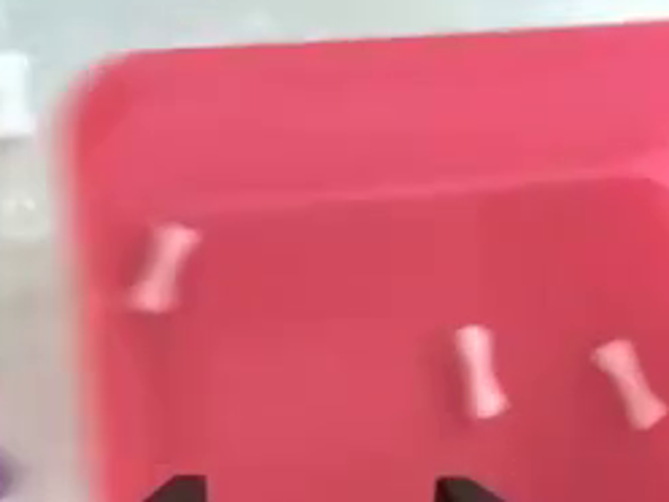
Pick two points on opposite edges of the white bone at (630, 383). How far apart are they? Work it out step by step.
Actual size ~ 2.5 cm
Endpoints: (608, 345), (655, 424)
Apparent size = sqrt((655 - 608)**2 + (424 - 345)**2) = 92 px
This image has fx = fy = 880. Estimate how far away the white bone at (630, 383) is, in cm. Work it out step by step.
Depth = focal length * actual size / apparent size = 880 * 2.5 / 92 = 23.9 cm
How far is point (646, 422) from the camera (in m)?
0.239
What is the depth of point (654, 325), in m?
0.248
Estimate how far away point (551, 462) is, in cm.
23.7
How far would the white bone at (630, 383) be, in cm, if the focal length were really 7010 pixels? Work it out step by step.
Depth = focal length * actual size / apparent size = 7010 * 2.5 / 92 = 190.5 cm
